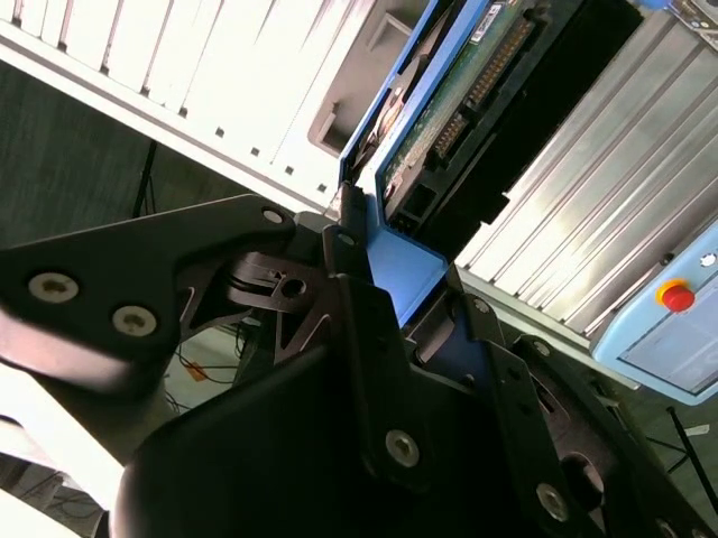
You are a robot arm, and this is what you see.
Q: I want to know how far point [506, 421] is from the camera. Give it in mm.
A: around 83mm
Q: Say the depth of point [200, 252]. Give it in mm.
A: around 88mm
Q: Point [221, 147] — depth in mm?
A: around 462mm
Q: What depth would a depth sensor at the camera report for point [677, 466] in mm?
A: around 1835mm
